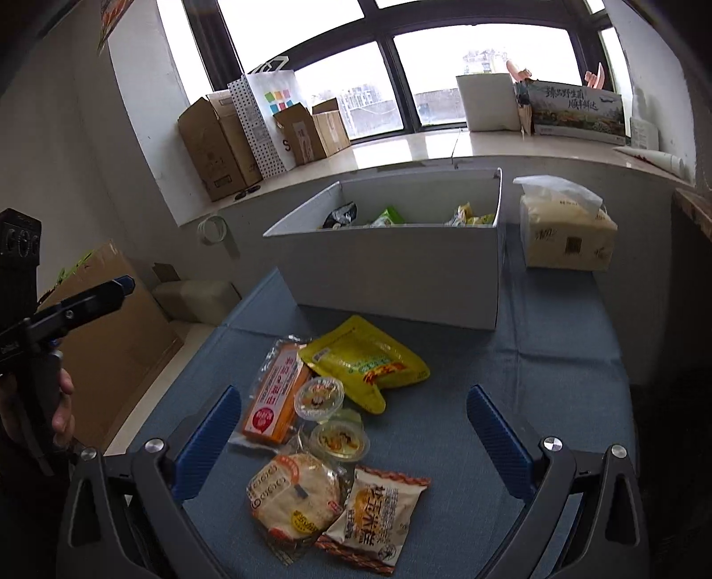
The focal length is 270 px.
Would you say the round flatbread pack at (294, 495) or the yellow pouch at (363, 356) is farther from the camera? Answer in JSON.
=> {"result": "yellow pouch"}
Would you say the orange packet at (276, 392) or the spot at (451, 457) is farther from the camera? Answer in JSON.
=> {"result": "orange packet at (276, 392)"}
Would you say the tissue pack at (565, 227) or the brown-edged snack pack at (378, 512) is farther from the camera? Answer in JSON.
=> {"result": "tissue pack"}
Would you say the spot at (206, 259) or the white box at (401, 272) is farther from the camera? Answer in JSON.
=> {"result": "spot at (206, 259)"}
